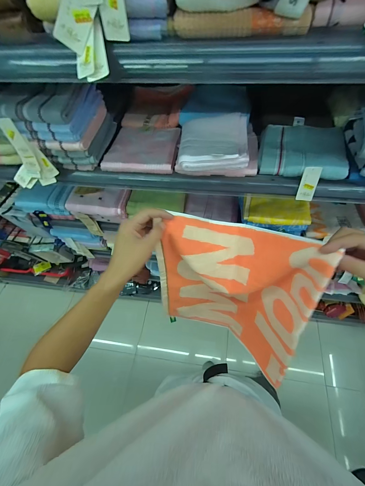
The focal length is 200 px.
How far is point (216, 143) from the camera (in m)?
0.45
